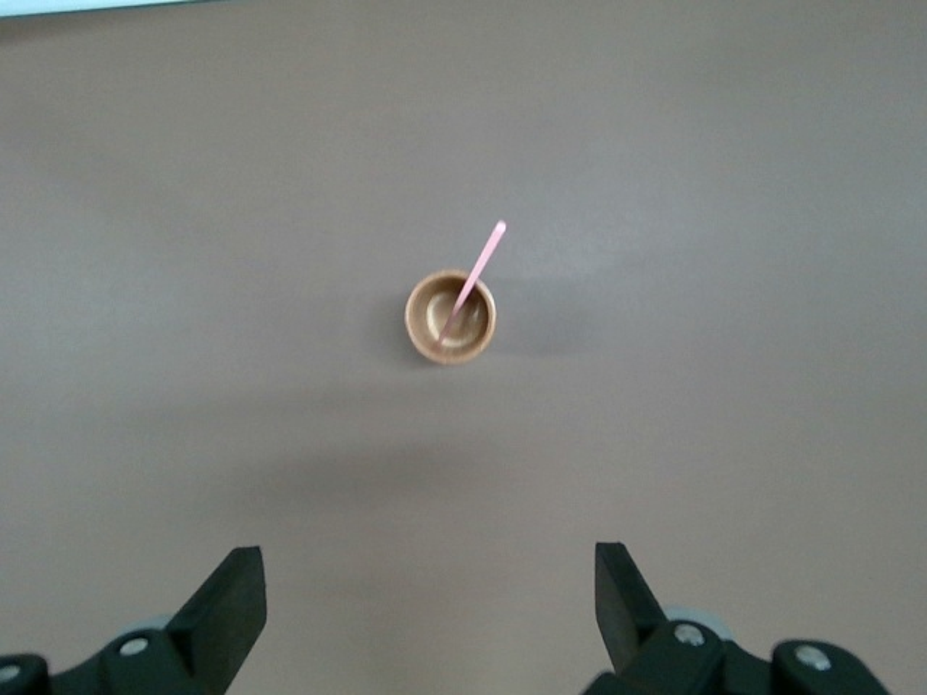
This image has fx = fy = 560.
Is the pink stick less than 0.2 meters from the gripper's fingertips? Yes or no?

No.

